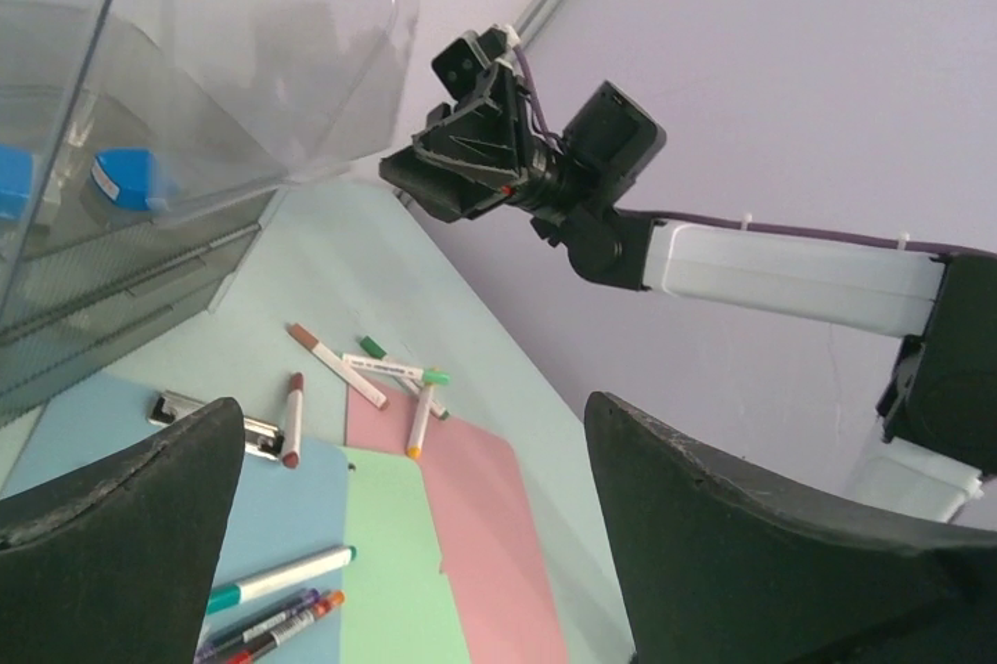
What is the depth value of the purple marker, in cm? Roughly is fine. ~36 cm
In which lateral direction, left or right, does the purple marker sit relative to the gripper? left
